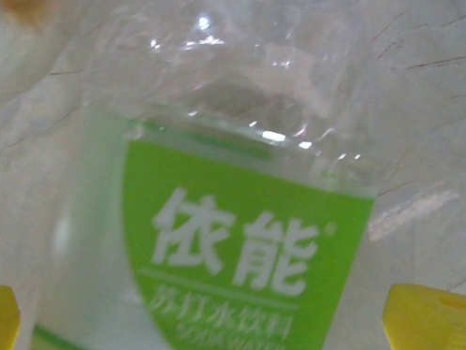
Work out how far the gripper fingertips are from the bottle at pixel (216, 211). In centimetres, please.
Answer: 4.5 cm
